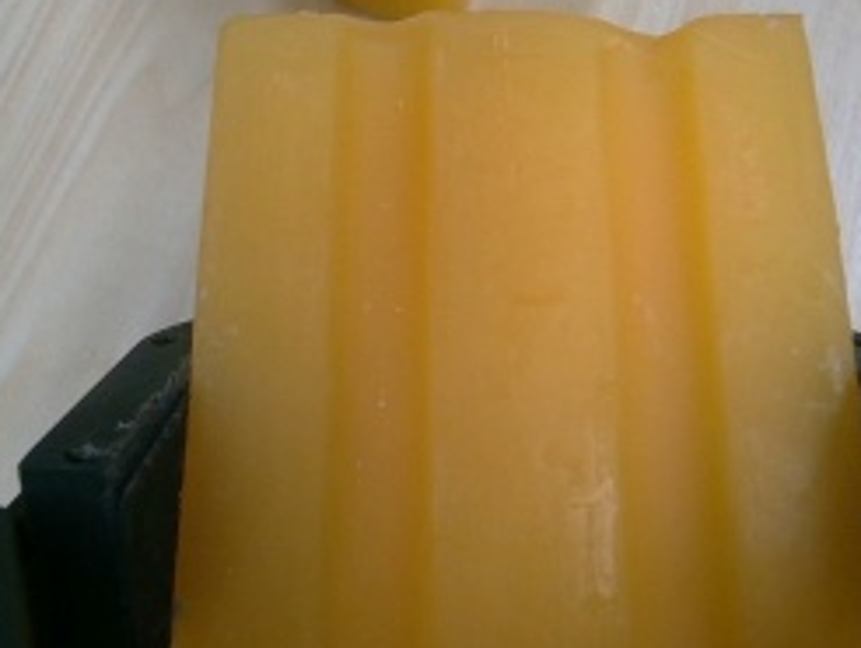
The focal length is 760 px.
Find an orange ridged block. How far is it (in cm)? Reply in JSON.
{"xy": [526, 534], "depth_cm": 7.2}
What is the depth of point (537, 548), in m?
0.072
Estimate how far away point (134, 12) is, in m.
0.193
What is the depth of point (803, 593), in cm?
7.1
